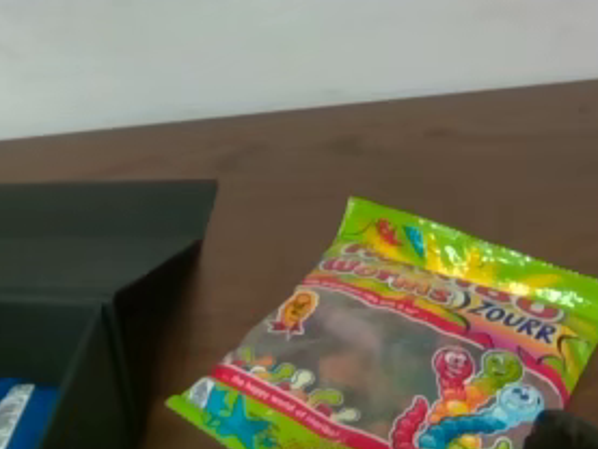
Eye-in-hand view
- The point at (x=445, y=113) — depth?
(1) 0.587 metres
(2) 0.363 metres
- (1) 0.587 metres
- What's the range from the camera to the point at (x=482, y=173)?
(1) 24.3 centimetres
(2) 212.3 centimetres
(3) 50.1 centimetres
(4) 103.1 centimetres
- (3) 50.1 centimetres
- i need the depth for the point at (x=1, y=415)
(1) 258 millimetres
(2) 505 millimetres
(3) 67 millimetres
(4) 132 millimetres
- (1) 258 millimetres
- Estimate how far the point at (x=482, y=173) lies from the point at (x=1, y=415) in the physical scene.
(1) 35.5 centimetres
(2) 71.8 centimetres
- (1) 35.5 centimetres
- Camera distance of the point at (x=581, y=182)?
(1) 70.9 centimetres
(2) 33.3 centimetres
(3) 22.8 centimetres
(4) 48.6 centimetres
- (4) 48.6 centimetres
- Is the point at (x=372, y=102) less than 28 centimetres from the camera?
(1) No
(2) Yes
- (1) No
